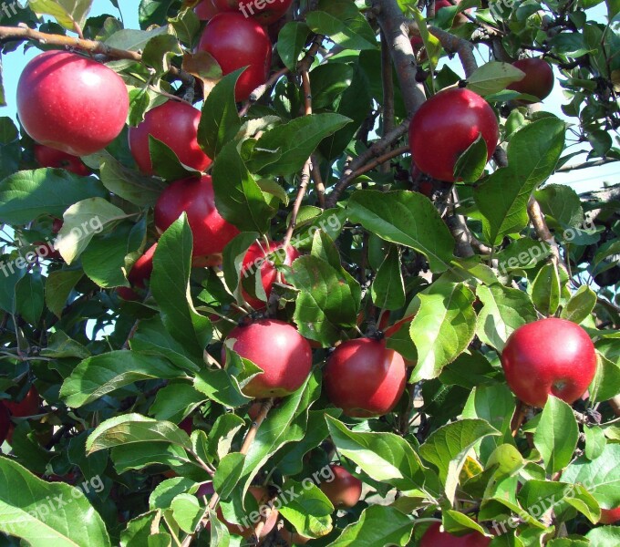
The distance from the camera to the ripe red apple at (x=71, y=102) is 680 millimeters.
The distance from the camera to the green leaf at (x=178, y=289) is 678 millimeters.
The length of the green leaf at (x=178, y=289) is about 90 millimeters.
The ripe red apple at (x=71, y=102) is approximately 78 millimeters in width.
